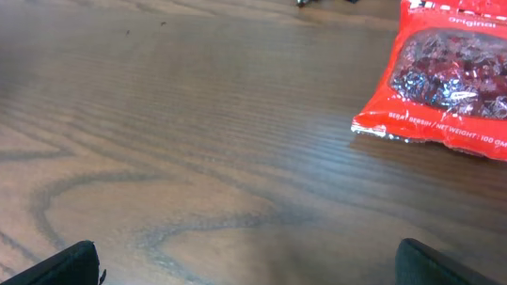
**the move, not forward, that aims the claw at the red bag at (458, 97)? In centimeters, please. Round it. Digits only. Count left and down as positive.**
-13, -3

